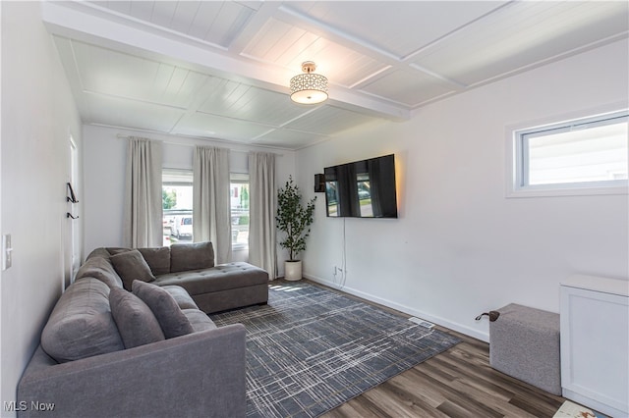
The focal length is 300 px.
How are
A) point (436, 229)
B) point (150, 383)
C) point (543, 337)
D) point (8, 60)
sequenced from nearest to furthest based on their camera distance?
1. point (8, 60)
2. point (150, 383)
3. point (543, 337)
4. point (436, 229)

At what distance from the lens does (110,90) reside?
9.62ft

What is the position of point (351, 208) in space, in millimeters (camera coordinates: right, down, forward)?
(536, -7, 4395)

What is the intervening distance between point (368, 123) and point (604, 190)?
8.55 feet

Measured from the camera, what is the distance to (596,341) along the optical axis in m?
1.98

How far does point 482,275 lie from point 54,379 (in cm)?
326

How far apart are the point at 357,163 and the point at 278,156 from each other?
2.06 m

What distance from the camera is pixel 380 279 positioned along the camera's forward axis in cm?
416

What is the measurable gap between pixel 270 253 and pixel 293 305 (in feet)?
5.20

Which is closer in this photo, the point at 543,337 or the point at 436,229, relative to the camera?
the point at 543,337

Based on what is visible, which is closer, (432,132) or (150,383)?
(150,383)

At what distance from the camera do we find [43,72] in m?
1.75

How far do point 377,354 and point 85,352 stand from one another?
7.23 feet

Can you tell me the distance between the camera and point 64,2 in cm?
170

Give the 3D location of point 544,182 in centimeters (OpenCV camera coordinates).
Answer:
(202, -23, 265)

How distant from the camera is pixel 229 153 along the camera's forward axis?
5215mm

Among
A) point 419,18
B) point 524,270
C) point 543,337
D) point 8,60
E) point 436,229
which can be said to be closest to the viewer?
point 8,60

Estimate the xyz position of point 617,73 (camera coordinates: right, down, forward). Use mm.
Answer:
(2211, -993, 2205)

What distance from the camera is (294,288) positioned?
495cm

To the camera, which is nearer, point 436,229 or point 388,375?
point 388,375

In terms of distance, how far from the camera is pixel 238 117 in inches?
149

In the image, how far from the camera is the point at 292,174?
19.5ft

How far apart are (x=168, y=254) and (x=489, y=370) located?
387 cm
